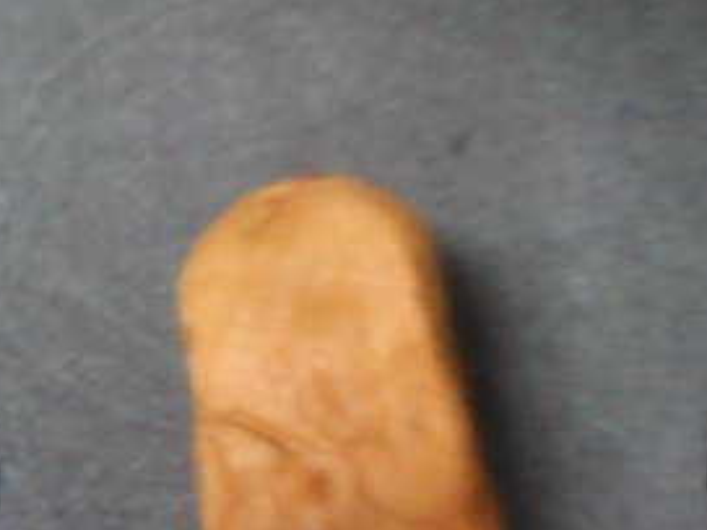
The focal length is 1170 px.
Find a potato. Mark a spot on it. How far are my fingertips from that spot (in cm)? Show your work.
Where the fingertips would meet: at (362, 458), depth ≈ 12.3 cm
Potato: at (347, 500), depth ≈ 19.1 cm
Ahead = object depth - fingertip depth = 19.1 - 12.3 = 6.8 cm
Right of the fingertips ≈ -0.2 cm
Down from the fingertips ≈ 2.3 cm
Straight-line distance = √(ahead² + right² + down²) = √(6.8² + (-0.2)² + 2.3²) = 7.2 cm
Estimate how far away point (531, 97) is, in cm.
25.7
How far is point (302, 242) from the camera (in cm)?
20.3
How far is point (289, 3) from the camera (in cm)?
26.2
